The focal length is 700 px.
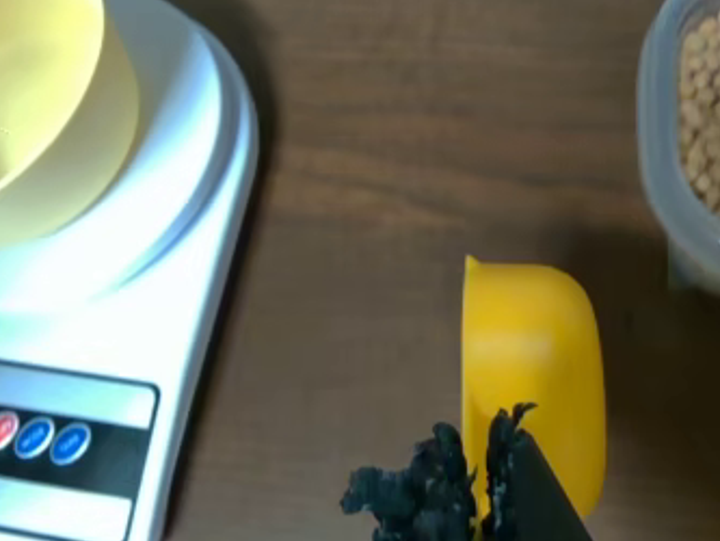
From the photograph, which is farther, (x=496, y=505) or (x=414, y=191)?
(x=414, y=191)

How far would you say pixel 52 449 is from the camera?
0.261m

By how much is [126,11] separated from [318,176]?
0.102 metres

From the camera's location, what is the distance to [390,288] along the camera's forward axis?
27.4 cm

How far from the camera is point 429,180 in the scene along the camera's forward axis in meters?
0.287

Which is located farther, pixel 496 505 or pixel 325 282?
pixel 325 282

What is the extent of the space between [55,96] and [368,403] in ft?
0.559

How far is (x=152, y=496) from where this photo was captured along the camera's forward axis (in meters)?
0.249

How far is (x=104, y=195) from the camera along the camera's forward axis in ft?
0.878

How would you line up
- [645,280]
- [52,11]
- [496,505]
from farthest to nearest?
[52,11] > [645,280] > [496,505]

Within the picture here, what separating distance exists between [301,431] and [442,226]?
0.309ft

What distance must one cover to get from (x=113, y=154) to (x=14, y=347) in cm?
8.0

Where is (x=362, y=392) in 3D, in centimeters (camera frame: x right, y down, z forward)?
(0.2, 4.5, 26.3)

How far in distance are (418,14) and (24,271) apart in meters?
0.193

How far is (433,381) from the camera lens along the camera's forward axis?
10.16 inches

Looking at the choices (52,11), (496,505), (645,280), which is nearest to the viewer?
(496,505)

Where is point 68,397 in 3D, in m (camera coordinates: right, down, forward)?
(-0.101, 0.044, 0.265)

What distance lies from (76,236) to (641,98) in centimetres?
20.0

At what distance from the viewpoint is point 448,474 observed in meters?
0.089

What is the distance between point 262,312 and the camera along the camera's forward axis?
0.925 ft

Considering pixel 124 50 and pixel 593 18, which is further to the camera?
pixel 593 18

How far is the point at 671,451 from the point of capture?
0.231m

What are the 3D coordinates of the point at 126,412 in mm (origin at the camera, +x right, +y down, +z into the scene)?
(-79, 49, 258)
